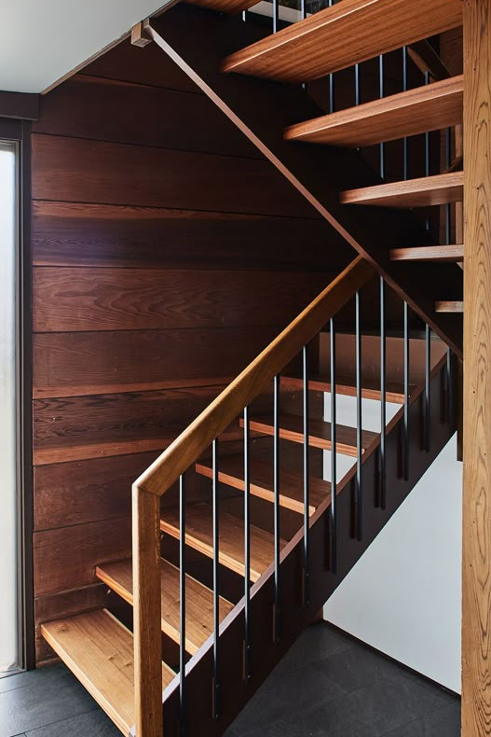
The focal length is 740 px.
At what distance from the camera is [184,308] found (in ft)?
10.2

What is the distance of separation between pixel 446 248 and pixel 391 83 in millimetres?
1969

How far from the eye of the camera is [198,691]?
7.06 feet

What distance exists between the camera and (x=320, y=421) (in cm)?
334

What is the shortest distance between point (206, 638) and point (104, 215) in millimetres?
1588

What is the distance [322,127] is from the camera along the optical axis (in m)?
1.99

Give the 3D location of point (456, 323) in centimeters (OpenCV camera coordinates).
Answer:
(73, -16, 261)

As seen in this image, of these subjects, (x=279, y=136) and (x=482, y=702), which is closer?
(x=482, y=702)

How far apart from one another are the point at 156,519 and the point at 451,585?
143cm

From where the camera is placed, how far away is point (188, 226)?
3097 mm

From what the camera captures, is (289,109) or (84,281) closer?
(289,109)

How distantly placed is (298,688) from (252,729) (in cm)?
34

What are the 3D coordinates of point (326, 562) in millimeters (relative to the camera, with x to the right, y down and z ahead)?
(258, 617, 2424)

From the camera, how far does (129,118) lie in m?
2.91

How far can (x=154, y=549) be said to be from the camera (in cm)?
203

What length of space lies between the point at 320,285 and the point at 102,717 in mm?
2058

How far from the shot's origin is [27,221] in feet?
8.87

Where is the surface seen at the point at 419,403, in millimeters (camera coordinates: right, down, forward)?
(601, 118, 2603)

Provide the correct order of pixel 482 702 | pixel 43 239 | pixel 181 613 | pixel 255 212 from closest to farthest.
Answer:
pixel 482 702, pixel 181 613, pixel 43 239, pixel 255 212

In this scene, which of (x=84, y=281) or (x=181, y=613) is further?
(x=84, y=281)

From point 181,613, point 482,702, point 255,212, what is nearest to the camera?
point 482,702

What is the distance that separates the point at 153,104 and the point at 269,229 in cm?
78

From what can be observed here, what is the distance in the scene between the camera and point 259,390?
2.21 metres
